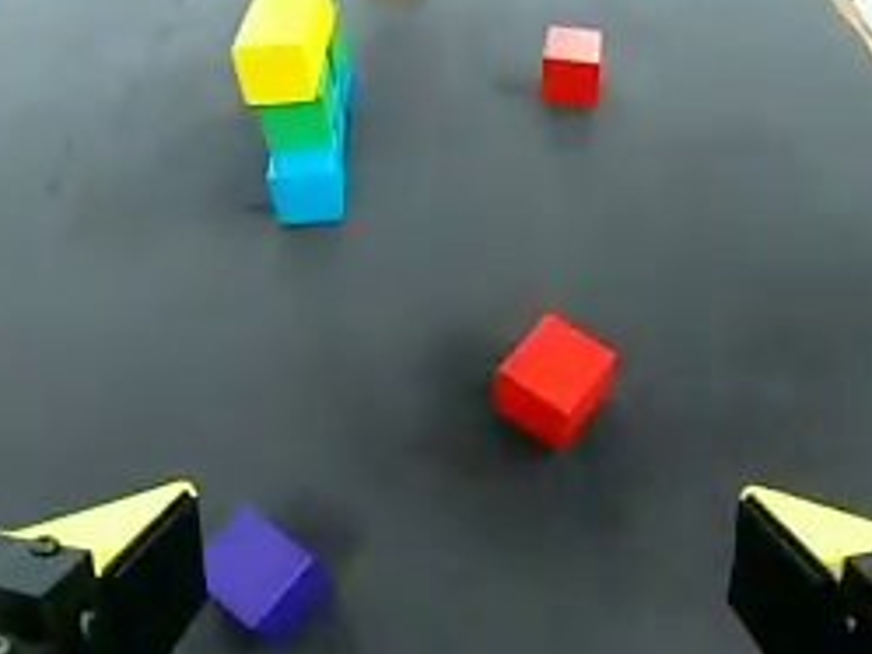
If a robot asked for the leftmost of the red cube at 551,386 and the purple cube at 264,578 picked the red cube at 551,386, did it make a mistake?
yes
Which would a lidar pulse from the camera bounce back from sooner: the purple cube at 264,578 or the blue cube at 302,176?
the purple cube
Shifting my gaze from the blue cube at 302,176 to the red cube at 551,386 in this shot, do my eyes move left or right?
right
Would `dist(the purple cube at 264,578) < dist(the blue cube at 302,176)` evaluate to true, with dist measured from the camera?
yes
Which direction, left or right, would you tug the blue cube at 302,176 to get it farther from the middle of the image?
left
To drop the yellow cube at 278,54 out of the shot soonest, which way should the camera pan, right or left?
right
